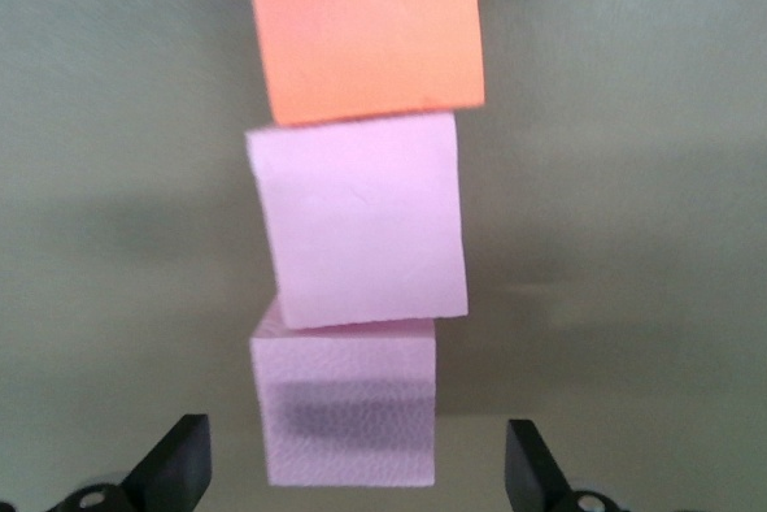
Input: From the jaws, how far left or right is the orange block located at 367,21? Answer in a sentence.
Output: My estimate is 0.2 inches to the right.
